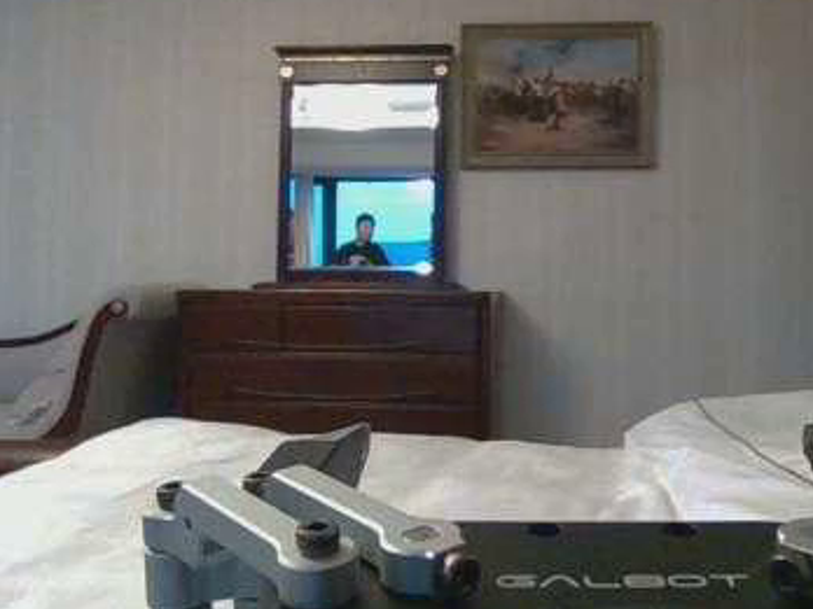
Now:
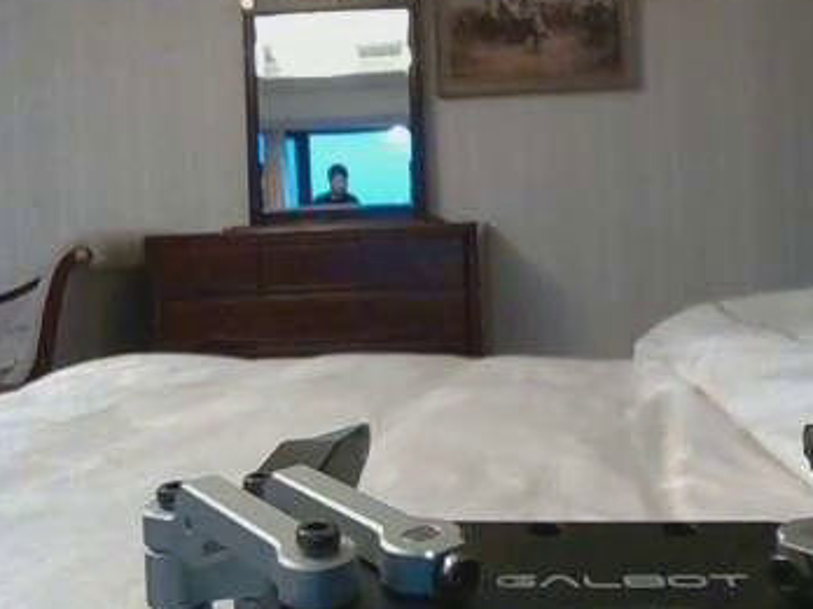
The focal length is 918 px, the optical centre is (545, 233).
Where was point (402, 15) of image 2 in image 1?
[431, 89]
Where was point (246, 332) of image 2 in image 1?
[267, 387]
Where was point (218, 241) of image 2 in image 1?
[246, 298]
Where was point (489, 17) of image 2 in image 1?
[513, 95]
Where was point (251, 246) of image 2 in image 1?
[276, 304]
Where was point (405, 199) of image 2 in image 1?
[425, 263]
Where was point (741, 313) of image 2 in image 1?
[720, 416]
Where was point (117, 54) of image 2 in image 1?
[162, 115]
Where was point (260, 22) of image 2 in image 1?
[298, 90]
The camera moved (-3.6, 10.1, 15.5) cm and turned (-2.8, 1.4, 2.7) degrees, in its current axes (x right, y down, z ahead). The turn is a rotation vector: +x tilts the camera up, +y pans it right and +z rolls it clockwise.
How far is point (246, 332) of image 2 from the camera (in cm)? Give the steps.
In image 1: (267, 387)
Lens distortion: small
Corrected for the turn = (267, 387) rotated by (2.8, -1.4, -2.7) degrees = (251, 356)
Disparity in y = 356 − 332 = 24 px
Pixels from centre = 356 − 233 = 123 px
Depth = (focal length × move down − pixels from centre × move ahead) ÷ disparity = (918 × 10.1 − 123 × 15.5) ÷ 24 = (9271.8 − 1906.5) ÷ 24 = 7365.3 ÷ 24 = 306.9 cm
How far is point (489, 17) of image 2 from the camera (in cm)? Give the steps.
In image 1: (513, 95)
Lens distortion: small
Corrected for the turn = (513, 95) rotated by (2.8, -1.4, -2.7) degrees = (483, 51)
Disparity in y = 51 − 17 = 34 px
Pixels from centre = 51 − 233 = -182 px
Depth = (focal length × move down − pixels from centre × move ahead) ÷ disparity = (918 × 10.1 − (-182) × 15.5) ÷ 34 = (9271.8 − (-2821)) ÷ 34 = 12092.8 ÷ 34 = 355.7 cm
